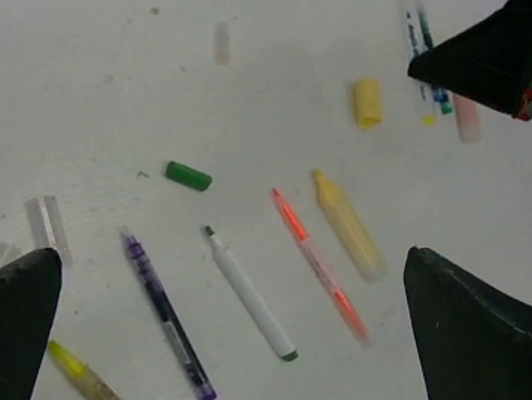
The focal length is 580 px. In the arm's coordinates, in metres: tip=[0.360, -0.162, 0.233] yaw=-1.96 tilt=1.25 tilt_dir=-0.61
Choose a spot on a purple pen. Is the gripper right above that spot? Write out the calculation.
Purple pen: pixel (170, 324)
Going straight down, the gripper lands at: (33, 311)
Error right in the picture ≈ 0.082 m
Error up in the picture ≈ -0.004 m
Picture right, in the arm's axes = (cos(yaw), sin(yaw)) = (cos(-1.96), sin(-1.96)) = (-0.379, -0.925)
Picture up, in the arm's axes = (-sin(yaw), cos(yaw)) = (0.925, -0.379)
Move = error right × picture right + error up × picture up = 0.082 × (-0.379, -0.925) + (-0.004) × (0.925, -0.379) = (-0.035, -0.074) m
New position = tip + move = (0.360, -0.162) + (-0.035, -0.074) = (0.325, -0.236) m
Distance to move = √((-0.035)² + (-0.074)²) = 0.082 m
Lined up (within 0.02 m)? 0.082 ≥ 0.02, so no
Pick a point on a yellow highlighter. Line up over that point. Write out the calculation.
Yellow highlighter: pixel (333, 200)
Going straight down, the gripper lands at: (33, 311)
Error right in the picture ≈ 0.217 m
Error up in the picture ≈ 0.096 m
Picture right, in the arm's axes = (cos(yaw), sin(yaw)) = (cos(-1.96), sin(-1.96)) = (-0.379, -0.925)
Picture up, in the arm's axes = (-sin(yaw), cos(yaw)) = (0.925, -0.379)
Move = error right × picture right + error up × picture up = 0.217 × (-0.379, -0.925) + 0.096 × (0.925, -0.379) = (0.007, -0.237) m
New position = tip + move = (0.360, -0.162) + (0.007, -0.237) = (0.367, -0.399) m
Distance to move = √(0.007² + (-0.237)²) = 0.237 m
Already lined up (within 0.02 m)? 0.237 ≥ 0.02, so no
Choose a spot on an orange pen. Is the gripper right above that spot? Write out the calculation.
Orange pen: pixel (300, 233)
Going straight down, the gripper lands at: (33, 311)
Error right in the picture ≈ 0.187 m
Error up in the picture ≈ 0.067 m
Picture right, in the arm's axes = (cos(yaw), sin(yaw)) = (cos(-1.96), sin(-1.96)) = (-0.379, -0.925)
Picture up, in the arm's axes = (-sin(yaw), cos(yaw)) = (0.925, -0.379)
Move = error right × picture right + error up × picture up = 0.187 × (-0.379, -0.925) + 0.067 × (0.925, -0.379) = (-0.009, -0.198) m
New position = tip + move = (0.360, -0.162) + (-0.009, -0.198) = (0.351, -0.360) m
Distance to move = √((-0.009)² + (-0.198)²) = 0.198 m
Lined up (within 0.02 m)? 0.198 ≥ 0.02, so no
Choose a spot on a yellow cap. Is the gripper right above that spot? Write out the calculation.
Yellow cap: pixel (367, 91)
Going straight down, the gripper lands at: (33, 311)
Error right in the picture ≈ 0.257 m
Error up in the picture ≈ 0.201 m
Picture right, in the arm's axes = (cos(yaw), sin(yaw)) = (cos(-1.96), sin(-1.96)) = (-0.379, -0.925)
Picture up, in the arm's axes = (-sin(yaw), cos(yaw)) = (0.925, -0.379)
Move = error right × picture right + error up × picture up = 0.257 × (-0.379, -0.925) + 0.201 × (0.925, -0.379) = (0.089, -0.314) m
New position = tip + move = (0.360, -0.162) + (0.089, -0.314) = (0.449, -0.476) m
Distance to move = √(0.089² + (-0.314)²) = 0.326 m
Lined up (within 0.02 m)? 0.326 ≥ 0.02, so no
